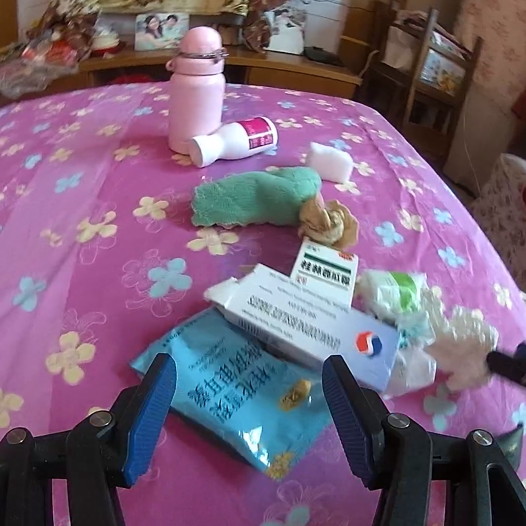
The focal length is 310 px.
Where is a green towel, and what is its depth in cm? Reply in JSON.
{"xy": [256, 196], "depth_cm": 27.0}
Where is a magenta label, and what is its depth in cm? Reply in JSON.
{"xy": [259, 131], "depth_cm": 34.4}
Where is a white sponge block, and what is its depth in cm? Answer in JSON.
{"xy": [330, 163], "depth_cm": 35.0}
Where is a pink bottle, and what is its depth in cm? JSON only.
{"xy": [196, 80], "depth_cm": 28.5}
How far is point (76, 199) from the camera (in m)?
0.29
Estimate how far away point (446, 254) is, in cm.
32.1
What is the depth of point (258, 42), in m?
1.11
